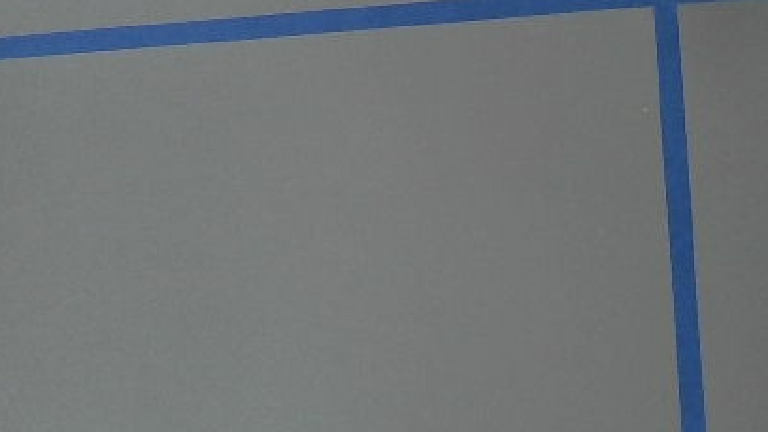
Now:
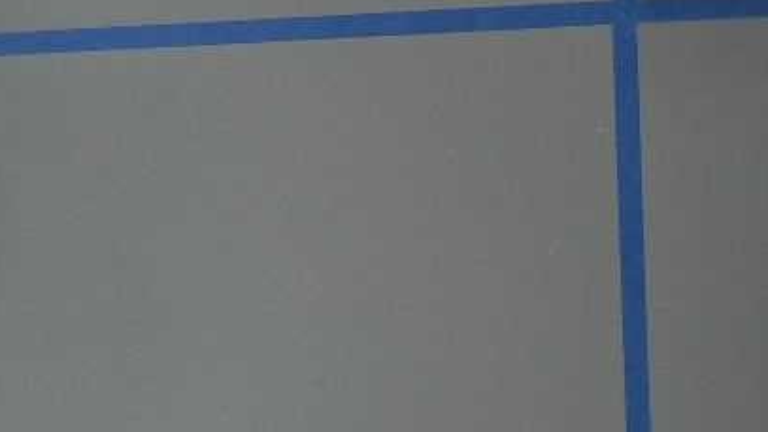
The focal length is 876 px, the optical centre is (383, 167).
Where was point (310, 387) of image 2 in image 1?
[366, 371]
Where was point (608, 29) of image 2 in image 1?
[650, 11]
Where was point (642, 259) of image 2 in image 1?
[689, 234]
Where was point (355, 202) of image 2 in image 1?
[406, 188]
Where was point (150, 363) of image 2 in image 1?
[207, 352]
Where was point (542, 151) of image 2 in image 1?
[588, 132]
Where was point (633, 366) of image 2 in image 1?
[683, 340]
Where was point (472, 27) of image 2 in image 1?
[516, 12]
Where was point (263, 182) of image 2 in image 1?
[314, 170]
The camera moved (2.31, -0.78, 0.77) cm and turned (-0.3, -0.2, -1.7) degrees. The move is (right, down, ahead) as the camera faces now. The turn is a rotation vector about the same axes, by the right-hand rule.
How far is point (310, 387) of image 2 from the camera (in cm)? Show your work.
Match in image 1: (366, 371)
Lens distortion: small
Corrected for the turn = (366, 371) rotated by (0.3, 0.2, 1.7) degrees = (363, 366)
Disparity in x = 363 - 310 = 53 px
Pixels from centre = 363 - 383 = -20 px
Depth = (focal length * move right - pixels from centre * move ahead) / disparity = (876 * 2.31 - (-20) * 0.77) / 53 = (2023.56 - (-15.4)) / 53 = 2038.96 / 53 = 38.5 cm
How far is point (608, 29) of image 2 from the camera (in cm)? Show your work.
Match in image 1: (650, 11)
Lens distortion: small
Corrected for the turn = (650, 11) rotated by (0.3, 0.2, 1.7) degrees = (658, 14)
Disparity in x = 658 - 608 = 50 px
Pixels from centre = 658 - 383 = 275 px
Depth = (focal length * move right - pixels from centre * move ahead) / disparity = (876 * 2.31 - 275 * 0.77) / 50 = (2023.56 - 211.75) / 50 = 1811.81 / 50 = 36.2 cm
